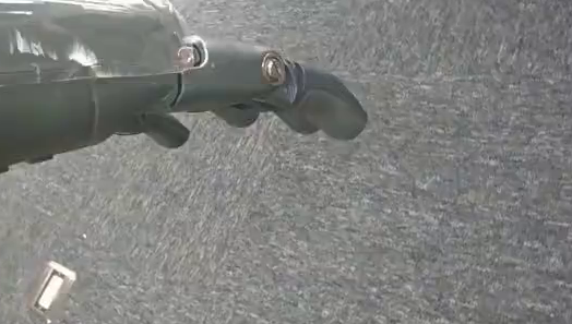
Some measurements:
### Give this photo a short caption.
Robot hand above a grey carpet

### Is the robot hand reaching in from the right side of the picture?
No, it comes in from the left.

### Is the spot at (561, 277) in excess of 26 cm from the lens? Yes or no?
Yes

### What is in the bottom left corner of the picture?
A small rectangular object with a pale centre

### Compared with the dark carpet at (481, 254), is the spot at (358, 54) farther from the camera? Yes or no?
Yes

